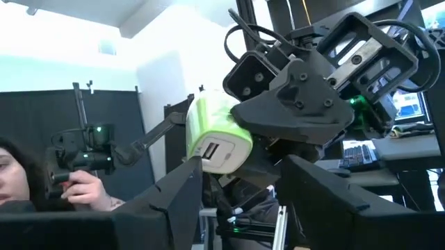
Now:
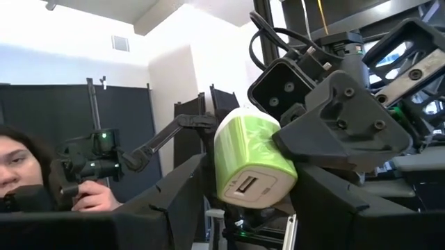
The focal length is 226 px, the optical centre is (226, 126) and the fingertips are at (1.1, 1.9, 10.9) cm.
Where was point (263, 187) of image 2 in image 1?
[224, 152]
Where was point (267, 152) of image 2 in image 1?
[226, 122]
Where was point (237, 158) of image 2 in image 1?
[200, 127]
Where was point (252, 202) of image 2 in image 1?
[217, 168]
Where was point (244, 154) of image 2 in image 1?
[206, 123]
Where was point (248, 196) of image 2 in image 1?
[213, 162]
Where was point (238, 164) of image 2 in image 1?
[201, 132]
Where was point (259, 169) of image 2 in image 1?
[218, 136]
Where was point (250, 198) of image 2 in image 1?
[216, 164]
